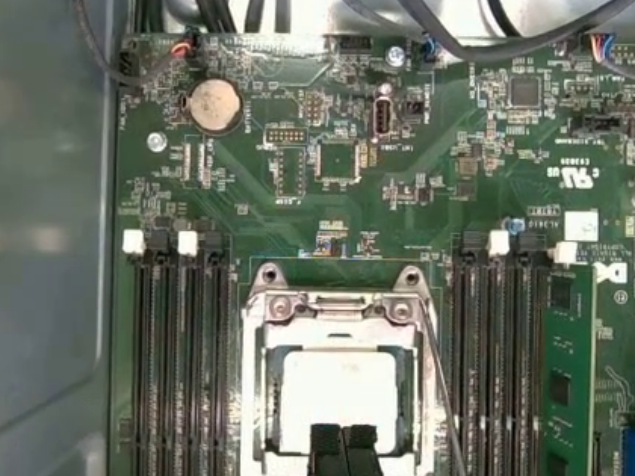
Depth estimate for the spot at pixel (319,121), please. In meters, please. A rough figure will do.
The camera is 0.24m from the spot at pixel (319,121).
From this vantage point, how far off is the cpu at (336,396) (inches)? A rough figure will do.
It's about 9in away.
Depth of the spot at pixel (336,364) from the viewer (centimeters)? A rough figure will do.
It's 23cm away.
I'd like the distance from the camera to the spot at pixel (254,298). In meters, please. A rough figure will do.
That's 0.23m.
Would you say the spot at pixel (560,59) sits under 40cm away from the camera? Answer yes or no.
yes
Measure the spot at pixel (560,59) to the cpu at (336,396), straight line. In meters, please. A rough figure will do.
Roughly 0.16m in a straight line.
